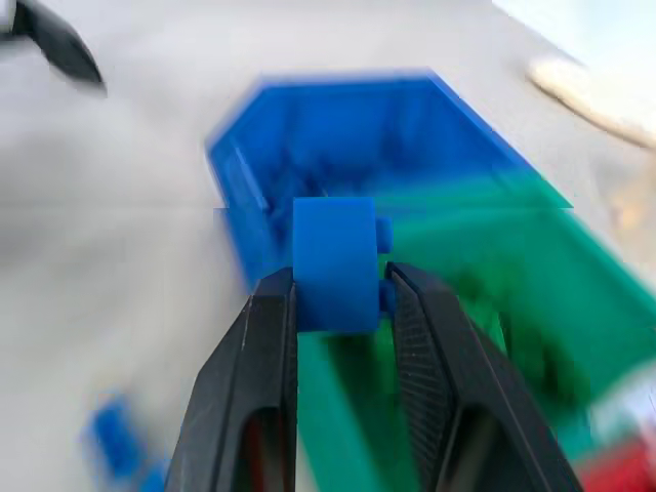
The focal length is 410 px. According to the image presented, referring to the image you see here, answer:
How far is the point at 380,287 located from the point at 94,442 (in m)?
0.176

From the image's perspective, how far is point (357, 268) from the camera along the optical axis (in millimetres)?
92

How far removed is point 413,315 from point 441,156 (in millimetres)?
252

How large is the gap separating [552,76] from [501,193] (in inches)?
16.41

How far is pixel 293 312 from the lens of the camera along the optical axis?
7.6 cm

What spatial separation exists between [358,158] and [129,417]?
234mm

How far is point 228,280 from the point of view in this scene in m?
0.257

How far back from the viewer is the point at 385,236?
3.89 inches

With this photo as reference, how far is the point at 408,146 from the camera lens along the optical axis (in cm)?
32.9

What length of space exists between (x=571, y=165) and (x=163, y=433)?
447 millimetres

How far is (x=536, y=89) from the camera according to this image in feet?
1.708

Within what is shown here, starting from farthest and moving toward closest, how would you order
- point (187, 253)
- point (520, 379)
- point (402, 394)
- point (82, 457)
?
point (187, 253)
point (82, 457)
point (402, 394)
point (520, 379)

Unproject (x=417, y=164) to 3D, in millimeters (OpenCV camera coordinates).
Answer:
(77, -65, 326)

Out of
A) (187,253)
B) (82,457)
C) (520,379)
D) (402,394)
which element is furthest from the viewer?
(187,253)

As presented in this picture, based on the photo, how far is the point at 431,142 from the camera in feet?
1.018

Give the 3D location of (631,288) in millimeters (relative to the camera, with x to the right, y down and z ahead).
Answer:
(166, 23, 214)

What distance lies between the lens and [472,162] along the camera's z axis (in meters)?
0.275

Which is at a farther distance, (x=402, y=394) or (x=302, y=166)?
(x=302, y=166)

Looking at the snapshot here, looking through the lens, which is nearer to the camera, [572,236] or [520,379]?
[520,379]

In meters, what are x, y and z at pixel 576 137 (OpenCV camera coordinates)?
(0.293, -0.124, 0.462)

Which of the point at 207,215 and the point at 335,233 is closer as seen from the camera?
the point at 335,233

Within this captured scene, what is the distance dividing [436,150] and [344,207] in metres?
0.235

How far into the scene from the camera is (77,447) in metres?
0.188
